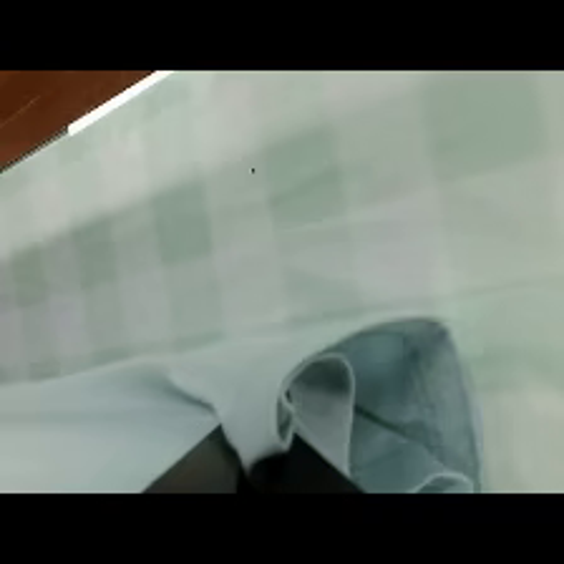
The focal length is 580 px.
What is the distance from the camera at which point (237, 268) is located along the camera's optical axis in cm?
30.0

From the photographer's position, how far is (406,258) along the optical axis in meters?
0.24

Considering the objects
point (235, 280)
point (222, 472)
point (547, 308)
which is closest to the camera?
point (222, 472)

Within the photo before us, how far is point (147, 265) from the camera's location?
34.1cm

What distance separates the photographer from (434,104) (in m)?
0.23

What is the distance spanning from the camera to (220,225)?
0.995 ft

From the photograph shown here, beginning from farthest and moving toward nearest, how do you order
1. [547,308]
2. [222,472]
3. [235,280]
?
[235,280]
[547,308]
[222,472]

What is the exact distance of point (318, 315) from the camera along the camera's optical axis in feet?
0.91

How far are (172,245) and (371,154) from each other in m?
0.13

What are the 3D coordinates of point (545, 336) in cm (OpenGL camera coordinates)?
(11.3, -0.9, -21.7)

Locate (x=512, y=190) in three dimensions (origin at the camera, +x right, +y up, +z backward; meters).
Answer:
(0.100, 0.046, -0.217)

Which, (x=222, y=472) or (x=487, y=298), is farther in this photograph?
(x=487, y=298)

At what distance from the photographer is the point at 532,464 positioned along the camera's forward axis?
0.23 metres

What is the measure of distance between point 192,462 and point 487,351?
0.453ft

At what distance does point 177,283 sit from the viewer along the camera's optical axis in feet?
1.07

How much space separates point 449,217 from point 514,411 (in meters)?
0.08

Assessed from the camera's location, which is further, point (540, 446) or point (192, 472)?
point (540, 446)

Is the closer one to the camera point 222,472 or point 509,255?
point 222,472

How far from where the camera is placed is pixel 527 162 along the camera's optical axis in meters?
0.21

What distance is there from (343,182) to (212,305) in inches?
3.91

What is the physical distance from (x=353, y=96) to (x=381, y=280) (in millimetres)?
81

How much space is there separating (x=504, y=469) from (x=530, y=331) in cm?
5.7

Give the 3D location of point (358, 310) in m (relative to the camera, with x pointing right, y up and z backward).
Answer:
(0.051, 0.001, -0.260)
